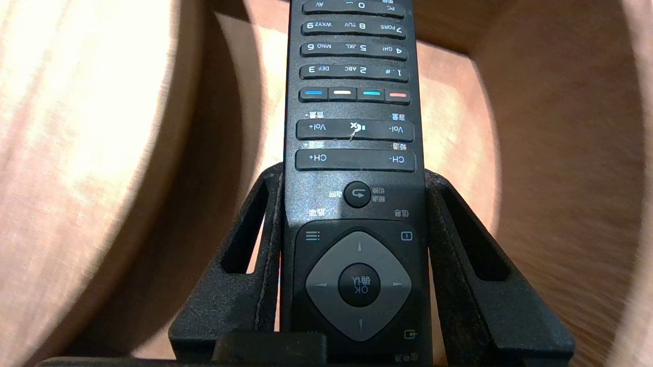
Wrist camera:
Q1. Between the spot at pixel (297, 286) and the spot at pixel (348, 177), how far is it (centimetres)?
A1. 3.4 cm

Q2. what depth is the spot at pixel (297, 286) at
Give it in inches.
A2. 3.4 in

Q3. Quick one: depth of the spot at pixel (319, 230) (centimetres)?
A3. 9.1 cm

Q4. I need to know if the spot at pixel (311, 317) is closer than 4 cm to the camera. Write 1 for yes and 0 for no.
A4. 0

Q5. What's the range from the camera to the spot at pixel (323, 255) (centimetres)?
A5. 8.8 cm

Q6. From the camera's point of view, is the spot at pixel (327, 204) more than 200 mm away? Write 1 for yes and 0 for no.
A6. 0

